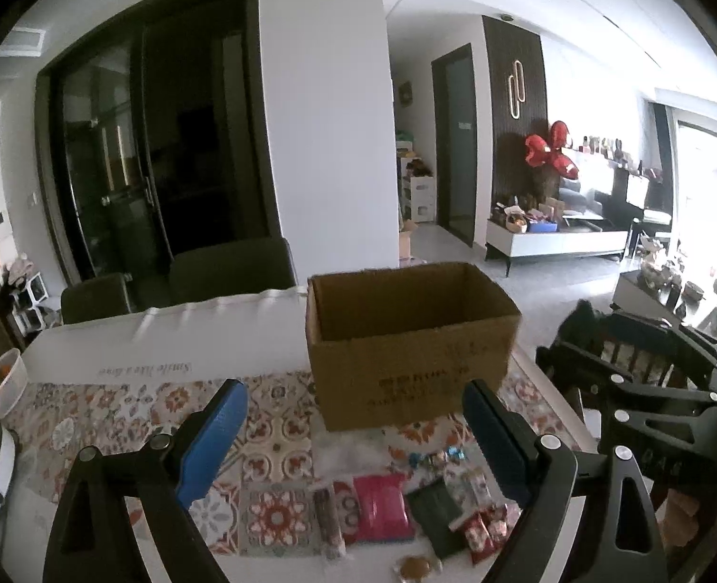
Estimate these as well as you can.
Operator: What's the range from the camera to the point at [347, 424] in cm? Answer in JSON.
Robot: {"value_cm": 33.3}
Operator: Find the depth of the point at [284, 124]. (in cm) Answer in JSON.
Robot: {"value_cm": 115.0}
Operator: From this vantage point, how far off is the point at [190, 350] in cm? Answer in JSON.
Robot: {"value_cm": 50.4}
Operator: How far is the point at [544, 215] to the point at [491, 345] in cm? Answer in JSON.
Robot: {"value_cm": 247.4}
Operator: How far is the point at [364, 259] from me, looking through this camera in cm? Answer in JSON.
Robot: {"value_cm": 155.2}
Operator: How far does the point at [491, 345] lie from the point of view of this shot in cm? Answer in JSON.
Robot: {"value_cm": 28.9}
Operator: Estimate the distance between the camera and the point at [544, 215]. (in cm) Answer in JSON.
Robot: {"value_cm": 212.4}
